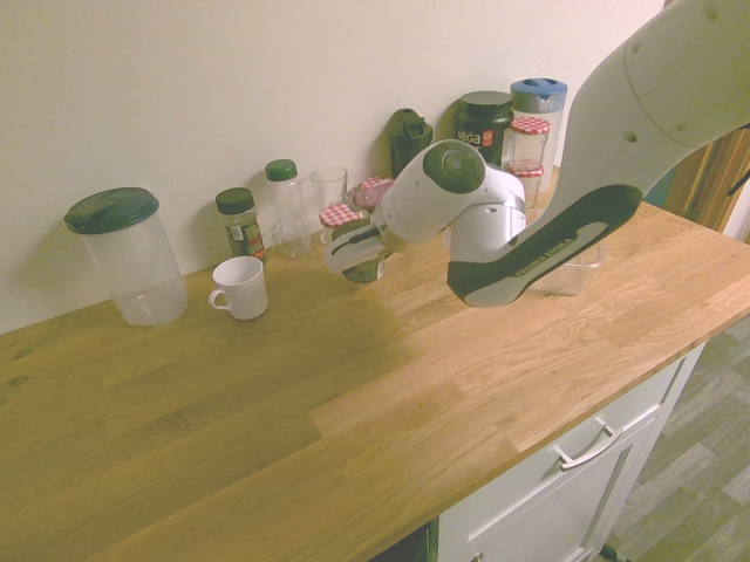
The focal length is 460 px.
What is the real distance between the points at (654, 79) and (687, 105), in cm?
2.7
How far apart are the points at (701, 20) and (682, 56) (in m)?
0.020
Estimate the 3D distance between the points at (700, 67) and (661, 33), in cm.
3.7
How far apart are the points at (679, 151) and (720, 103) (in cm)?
4.0
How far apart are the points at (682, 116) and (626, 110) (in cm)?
3.5
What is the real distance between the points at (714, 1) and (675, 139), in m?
0.079
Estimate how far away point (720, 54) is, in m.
0.267
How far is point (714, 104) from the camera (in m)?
0.282
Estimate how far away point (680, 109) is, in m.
0.293
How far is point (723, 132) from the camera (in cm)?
29.6
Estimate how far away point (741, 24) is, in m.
0.256
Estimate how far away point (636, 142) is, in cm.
32.3
